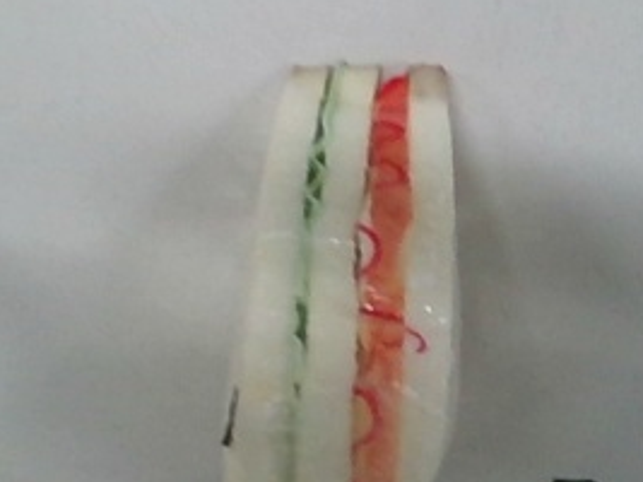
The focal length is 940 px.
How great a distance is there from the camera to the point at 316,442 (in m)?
0.227

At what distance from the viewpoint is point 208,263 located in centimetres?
29.4

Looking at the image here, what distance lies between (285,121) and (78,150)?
7.0cm

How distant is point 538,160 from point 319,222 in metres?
0.082

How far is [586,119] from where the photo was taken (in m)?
0.275

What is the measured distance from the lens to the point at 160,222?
11.46 inches

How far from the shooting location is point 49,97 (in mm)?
282

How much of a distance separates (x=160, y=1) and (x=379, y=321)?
118mm

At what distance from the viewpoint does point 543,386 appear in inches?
11.75

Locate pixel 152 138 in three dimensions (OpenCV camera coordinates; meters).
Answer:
(-0.051, -0.031, 0.284)

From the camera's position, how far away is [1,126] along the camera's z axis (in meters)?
0.286

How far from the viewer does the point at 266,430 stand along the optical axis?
22.8cm

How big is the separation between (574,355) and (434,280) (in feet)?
0.283

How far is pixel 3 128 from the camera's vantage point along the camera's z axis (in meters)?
0.286

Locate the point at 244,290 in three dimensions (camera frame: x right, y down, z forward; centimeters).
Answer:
(-2.4, 1.5, 29.5)

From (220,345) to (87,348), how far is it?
43 mm

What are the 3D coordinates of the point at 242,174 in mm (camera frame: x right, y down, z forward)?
(-24, -20, 285)

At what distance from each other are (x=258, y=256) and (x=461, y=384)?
0.099m
